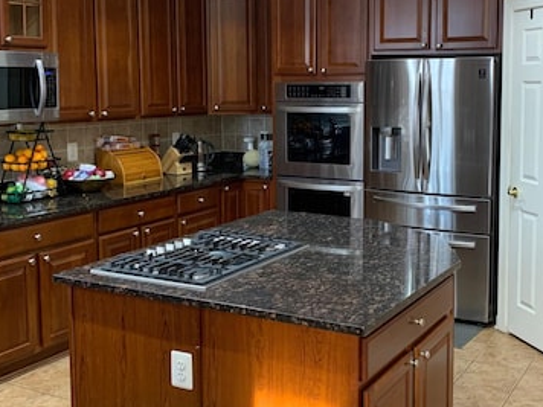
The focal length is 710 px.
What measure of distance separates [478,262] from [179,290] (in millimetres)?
2801

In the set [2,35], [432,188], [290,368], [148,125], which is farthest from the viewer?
[148,125]

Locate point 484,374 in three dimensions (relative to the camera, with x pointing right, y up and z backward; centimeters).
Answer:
(117, -94, -392)

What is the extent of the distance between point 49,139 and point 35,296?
1.22m

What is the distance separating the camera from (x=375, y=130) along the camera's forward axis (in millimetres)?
4922

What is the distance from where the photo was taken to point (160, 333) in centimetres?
245

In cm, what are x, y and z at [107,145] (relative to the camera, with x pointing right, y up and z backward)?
(-116, 41, -509)

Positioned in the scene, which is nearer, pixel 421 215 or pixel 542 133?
pixel 542 133

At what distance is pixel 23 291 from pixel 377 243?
1.99 meters

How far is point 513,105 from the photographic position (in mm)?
4277

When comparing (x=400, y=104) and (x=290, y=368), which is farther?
(x=400, y=104)

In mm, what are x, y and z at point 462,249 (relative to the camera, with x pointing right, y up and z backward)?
(1262, -301, -4661)

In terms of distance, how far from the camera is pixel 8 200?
168 inches

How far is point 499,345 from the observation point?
14.3 ft

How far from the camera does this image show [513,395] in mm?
3646

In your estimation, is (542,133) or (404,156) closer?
(542,133)

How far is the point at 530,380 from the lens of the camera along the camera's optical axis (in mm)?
3827

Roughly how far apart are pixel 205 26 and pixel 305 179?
4.81 ft

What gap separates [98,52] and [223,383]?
2.97 metres

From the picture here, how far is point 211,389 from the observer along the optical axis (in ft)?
7.81

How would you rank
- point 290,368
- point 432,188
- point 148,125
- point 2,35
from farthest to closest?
point 148,125
point 432,188
point 2,35
point 290,368

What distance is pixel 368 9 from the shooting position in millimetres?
4950

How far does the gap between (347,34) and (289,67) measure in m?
0.52
